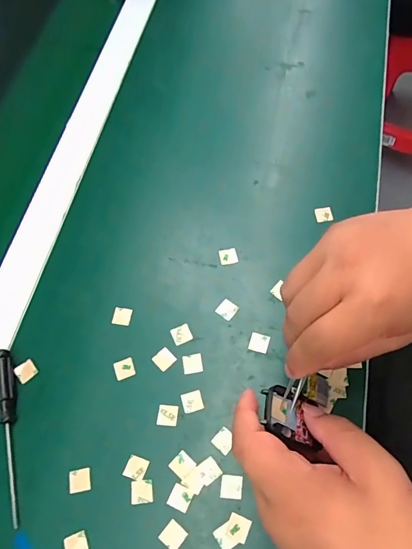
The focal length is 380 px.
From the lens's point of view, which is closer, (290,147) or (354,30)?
(290,147)

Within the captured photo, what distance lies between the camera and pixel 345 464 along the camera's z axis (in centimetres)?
20.3

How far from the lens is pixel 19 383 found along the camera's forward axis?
1.055 ft

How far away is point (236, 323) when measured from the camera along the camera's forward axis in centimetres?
32.7

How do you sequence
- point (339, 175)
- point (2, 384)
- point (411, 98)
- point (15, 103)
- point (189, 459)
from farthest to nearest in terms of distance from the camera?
point (411, 98) → point (15, 103) → point (339, 175) → point (2, 384) → point (189, 459)

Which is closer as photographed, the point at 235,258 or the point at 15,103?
the point at 235,258

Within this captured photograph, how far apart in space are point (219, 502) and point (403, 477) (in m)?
0.133

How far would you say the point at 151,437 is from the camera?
0.957 ft

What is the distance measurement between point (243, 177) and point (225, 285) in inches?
4.69

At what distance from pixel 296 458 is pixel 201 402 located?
11.3 cm

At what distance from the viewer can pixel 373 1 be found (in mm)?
502

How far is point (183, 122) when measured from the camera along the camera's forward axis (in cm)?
42.2

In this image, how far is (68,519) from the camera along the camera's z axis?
10.66 inches

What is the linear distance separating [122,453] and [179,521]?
0.214 ft

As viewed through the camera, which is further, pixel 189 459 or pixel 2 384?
pixel 2 384

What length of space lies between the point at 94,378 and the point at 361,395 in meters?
0.215

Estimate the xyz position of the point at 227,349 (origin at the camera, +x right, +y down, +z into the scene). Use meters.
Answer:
(0.018, 0.064, 0.317)

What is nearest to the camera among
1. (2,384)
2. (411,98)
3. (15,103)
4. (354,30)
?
(2,384)

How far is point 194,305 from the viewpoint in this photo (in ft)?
1.109

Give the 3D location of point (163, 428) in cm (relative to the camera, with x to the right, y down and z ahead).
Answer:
(-3.3, 12.1, 29.3)

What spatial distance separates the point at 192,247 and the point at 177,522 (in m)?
0.226

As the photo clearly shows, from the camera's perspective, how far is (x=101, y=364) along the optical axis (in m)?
0.323

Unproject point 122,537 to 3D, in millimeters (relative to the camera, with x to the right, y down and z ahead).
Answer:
(-59, 186, 262)
